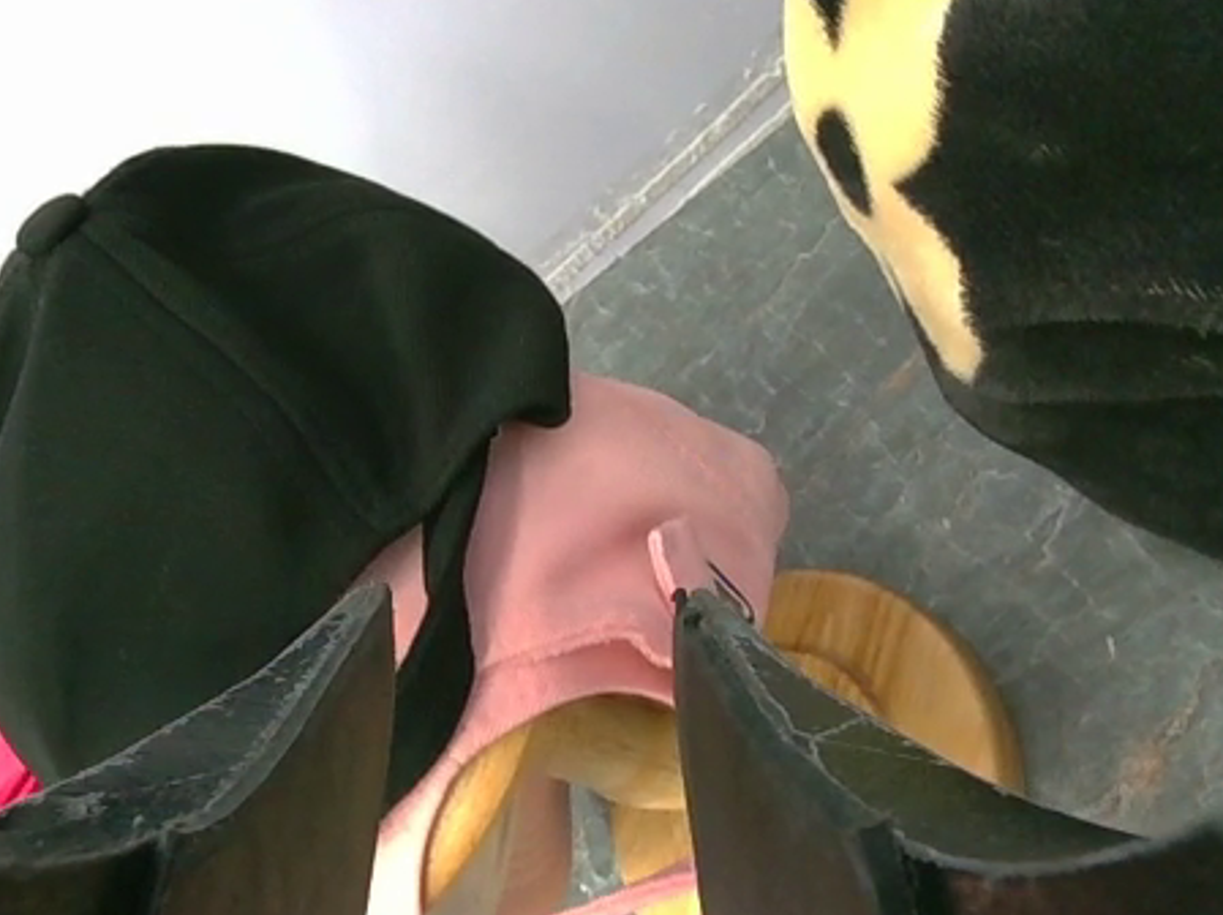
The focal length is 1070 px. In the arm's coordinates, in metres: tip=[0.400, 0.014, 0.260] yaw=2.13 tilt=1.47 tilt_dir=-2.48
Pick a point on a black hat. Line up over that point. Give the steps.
Black hat: at (246, 368)
Where the gripper would land: (1128, 880)
Offset right in the image ≈ -0.055 m
Offset up in the image ≈ 0.064 m
Image right, in the arm's axes = (cos(yaw), sin(yaw)) = (cos(2.13), sin(2.13)) = (-0.531, 0.848)
Image up, in the arm's axes = (-sin(yaw), cos(yaw)) = (-0.848, -0.531)
Move = offset right × image right + offset up × image up = -0.055 × (-0.531, 0.848) + 0.064 × (-0.848, -0.531) = (-0.025, -0.081) m
Goal = tip + move = (0.400, 0.014) + (-0.025, -0.081) = (0.375, -0.067) m
Length of the move = √((-0.025)² + (-0.081)²) = 0.085 m
Lined up before the move (within 0.02 m)? 0.085 ≥ 0.02, so no
